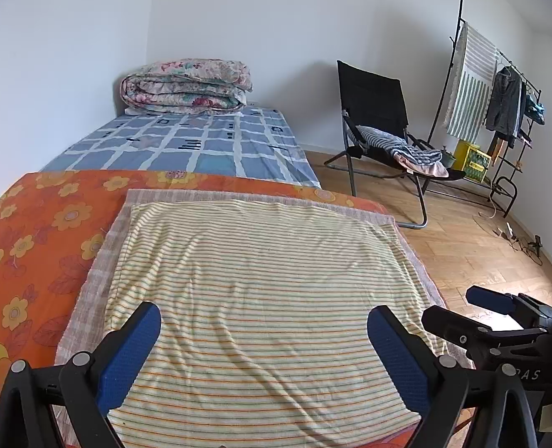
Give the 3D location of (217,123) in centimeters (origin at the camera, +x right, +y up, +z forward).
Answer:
(-28.5, 50.3, 118.7)

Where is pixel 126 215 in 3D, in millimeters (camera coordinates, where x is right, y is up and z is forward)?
(-297, 20, 452)

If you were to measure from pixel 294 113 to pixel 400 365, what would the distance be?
6.324 ft

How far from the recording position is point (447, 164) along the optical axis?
1.64 meters

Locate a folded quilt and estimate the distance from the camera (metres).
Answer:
(186, 84), 1.182 metres

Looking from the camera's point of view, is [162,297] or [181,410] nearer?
[181,410]

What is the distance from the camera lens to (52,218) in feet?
1.35

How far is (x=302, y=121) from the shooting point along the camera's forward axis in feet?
5.99

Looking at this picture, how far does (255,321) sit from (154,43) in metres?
1.93

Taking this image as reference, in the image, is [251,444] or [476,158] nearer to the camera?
[251,444]

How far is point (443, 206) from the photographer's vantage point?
169.5cm

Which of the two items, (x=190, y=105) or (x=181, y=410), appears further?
(x=190, y=105)

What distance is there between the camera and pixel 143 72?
1.06 m

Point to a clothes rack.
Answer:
(502, 96)

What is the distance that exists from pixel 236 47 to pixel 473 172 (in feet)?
6.96

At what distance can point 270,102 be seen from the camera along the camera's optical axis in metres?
1.72

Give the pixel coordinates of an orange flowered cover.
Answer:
(20, 254)

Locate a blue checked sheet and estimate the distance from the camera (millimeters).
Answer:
(194, 142), 915 millimeters

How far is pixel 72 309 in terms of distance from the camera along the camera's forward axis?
0.27 metres

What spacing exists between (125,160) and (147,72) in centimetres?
71.8

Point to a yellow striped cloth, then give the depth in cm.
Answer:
(261,287), 37.8 cm

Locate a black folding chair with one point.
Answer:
(381, 113)

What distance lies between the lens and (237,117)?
134.2 cm
